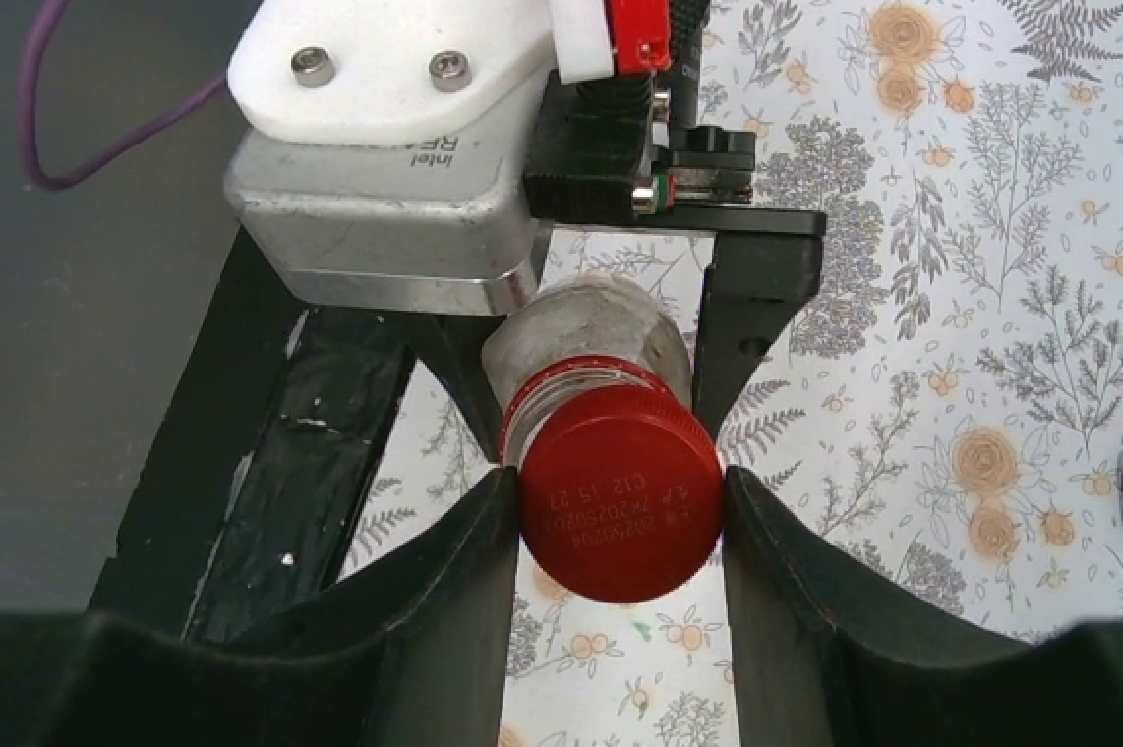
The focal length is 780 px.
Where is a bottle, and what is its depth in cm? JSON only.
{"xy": [587, 368], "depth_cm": 16.3}
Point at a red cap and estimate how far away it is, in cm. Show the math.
Location: (622, 468)
Opposite edges: (621, 388), (621, 602)
Span in the image = 602 - 388 = 214 px
Real span: about 4.1 cm
Depth = focal length * real span / span in the image = 780 * 4.1 / 214 = 14.9 cm
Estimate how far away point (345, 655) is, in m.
0.06
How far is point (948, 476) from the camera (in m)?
0.45
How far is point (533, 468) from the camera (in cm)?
14.0
